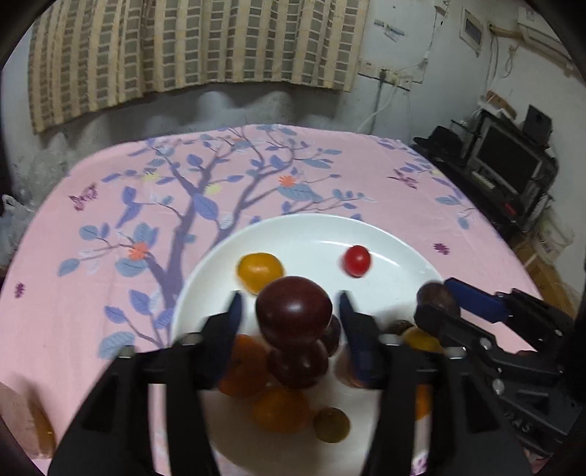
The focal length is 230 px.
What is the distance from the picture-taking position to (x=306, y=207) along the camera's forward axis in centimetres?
30.2

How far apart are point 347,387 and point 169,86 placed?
0.84m

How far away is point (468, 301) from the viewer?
0.391ft

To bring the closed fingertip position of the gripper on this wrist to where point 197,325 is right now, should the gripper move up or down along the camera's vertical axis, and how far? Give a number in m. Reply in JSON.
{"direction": "down", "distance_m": 0.030}

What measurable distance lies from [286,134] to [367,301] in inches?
15.73

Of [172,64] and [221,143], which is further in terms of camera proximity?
[172,64]

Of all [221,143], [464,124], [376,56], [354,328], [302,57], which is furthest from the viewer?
[464,124]

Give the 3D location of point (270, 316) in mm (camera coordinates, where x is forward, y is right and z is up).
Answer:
(100, -9, -35)

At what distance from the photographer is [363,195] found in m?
0.35

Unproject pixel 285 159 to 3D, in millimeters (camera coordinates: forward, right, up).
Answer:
(380, -8, 144)

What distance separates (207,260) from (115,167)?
13.17 inches

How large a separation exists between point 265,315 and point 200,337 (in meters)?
0.03

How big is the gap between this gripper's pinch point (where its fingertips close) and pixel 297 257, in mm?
100

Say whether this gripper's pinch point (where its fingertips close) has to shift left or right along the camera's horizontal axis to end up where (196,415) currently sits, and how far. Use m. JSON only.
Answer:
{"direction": "left", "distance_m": 0.025}

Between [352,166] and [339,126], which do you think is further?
[339,126]

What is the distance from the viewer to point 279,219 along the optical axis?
23.3 cm

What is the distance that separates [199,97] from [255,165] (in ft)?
2.09

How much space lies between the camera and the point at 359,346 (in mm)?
75

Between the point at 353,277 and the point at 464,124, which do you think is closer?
the point at 353,277

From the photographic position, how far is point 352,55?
61.3 cm

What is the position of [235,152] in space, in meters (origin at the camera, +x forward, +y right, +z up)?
(0.383, -0.099, 0.163)

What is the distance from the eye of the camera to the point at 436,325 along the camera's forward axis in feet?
0.33

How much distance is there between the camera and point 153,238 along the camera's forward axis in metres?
0.23

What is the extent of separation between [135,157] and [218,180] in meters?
0.21

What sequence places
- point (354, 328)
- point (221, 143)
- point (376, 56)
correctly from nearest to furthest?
point (354, 328)
point (221, 143)
point (376, 56)

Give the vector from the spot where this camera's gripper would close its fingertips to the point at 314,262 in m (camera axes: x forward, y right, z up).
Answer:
(0.099, 0.026, 0.013)

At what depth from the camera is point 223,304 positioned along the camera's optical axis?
18.2cm
